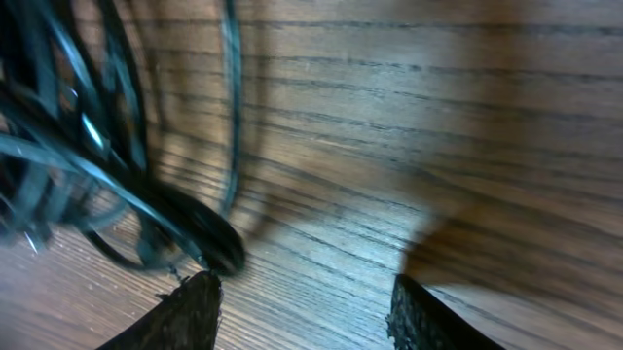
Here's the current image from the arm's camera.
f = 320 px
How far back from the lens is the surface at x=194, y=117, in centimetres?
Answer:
approx. 10.9 cm
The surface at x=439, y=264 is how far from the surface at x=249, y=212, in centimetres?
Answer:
approx. 6.6 cm
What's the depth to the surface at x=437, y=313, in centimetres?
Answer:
approx. 6.8 cm
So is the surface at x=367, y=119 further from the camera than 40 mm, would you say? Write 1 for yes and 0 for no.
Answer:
1
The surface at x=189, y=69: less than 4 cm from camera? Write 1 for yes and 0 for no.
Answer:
0
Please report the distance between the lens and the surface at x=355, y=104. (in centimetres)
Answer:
approx. 8.7 cm
